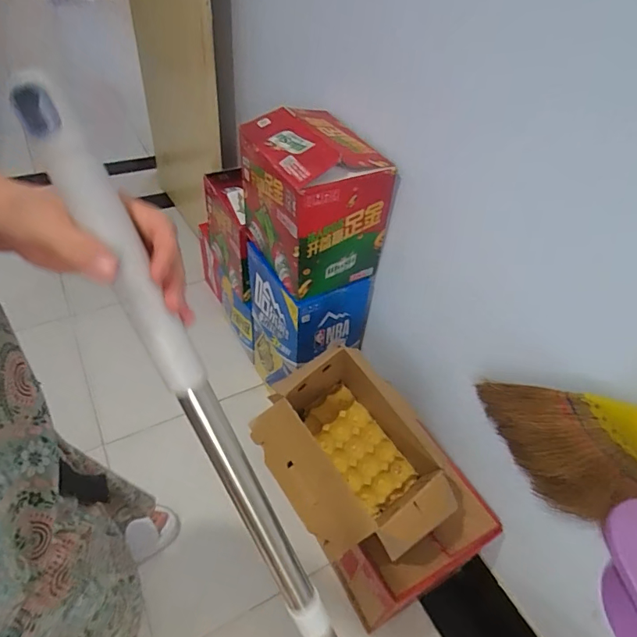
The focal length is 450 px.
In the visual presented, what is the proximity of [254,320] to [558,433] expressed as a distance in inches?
35.01

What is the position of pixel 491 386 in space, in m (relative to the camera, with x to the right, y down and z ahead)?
(0.324, 0.126, 0.846)

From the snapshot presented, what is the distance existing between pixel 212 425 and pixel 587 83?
1.780 ft

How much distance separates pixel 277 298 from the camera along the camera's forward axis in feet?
3.796

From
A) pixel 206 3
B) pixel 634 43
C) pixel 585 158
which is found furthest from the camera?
pixel 206 3

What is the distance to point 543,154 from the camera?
0.685 m

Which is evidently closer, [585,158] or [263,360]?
[585,158]

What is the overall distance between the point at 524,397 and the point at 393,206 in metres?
0.481

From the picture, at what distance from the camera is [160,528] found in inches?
45.48

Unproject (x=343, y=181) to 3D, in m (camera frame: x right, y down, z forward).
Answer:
(0.049, -0.265, 0.875)

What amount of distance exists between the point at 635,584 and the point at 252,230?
98.8 centimetres

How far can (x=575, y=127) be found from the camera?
606mm

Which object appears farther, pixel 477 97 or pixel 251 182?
pixel 251 182

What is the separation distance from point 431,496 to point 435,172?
23.12 inches

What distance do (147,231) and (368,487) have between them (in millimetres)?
867

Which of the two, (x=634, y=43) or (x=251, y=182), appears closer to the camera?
(x=634, y=43)

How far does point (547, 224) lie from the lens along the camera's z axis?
83.1 centimetres

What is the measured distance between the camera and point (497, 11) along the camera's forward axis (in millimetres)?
379

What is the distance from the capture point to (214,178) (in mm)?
1344

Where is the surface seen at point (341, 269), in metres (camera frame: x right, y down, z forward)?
(0.053, -0.113, 1.047)

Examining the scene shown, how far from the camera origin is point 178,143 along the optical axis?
180.8cm

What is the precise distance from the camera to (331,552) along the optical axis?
2.787 ft

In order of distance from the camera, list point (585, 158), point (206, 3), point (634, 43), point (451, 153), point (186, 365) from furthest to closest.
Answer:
point (206, 3)
point (451, 153)
point (585, 158)
point (634, 43)
point (186, 365)
